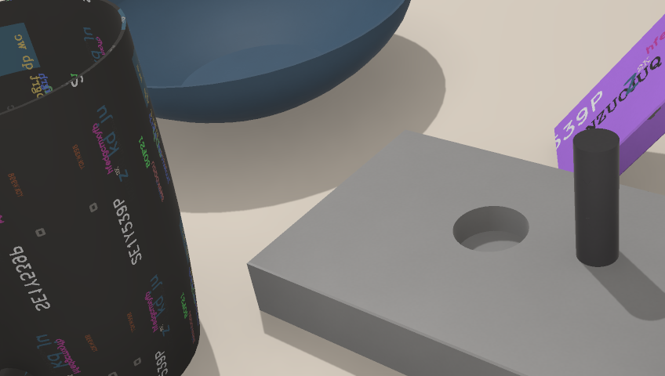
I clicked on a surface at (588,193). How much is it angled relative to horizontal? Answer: 90 degrees
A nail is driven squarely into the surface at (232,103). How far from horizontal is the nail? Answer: 32 degrees
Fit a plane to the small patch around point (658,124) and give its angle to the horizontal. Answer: 90 degrees
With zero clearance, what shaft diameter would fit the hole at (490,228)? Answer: 22 mm
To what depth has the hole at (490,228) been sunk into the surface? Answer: 10 mm
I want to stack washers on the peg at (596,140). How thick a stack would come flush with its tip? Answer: 37 mm
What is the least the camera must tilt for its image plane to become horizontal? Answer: 57 degrees
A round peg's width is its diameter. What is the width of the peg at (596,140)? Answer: 11 mm
